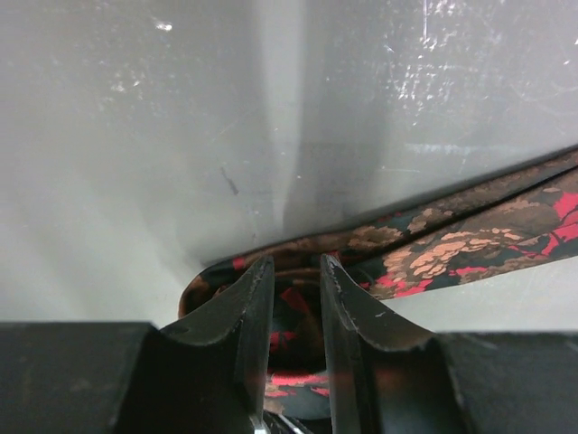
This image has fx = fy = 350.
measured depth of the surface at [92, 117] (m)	0.12
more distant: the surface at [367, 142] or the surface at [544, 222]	surface at [544, 222]
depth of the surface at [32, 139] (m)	0.13
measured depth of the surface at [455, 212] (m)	0.16
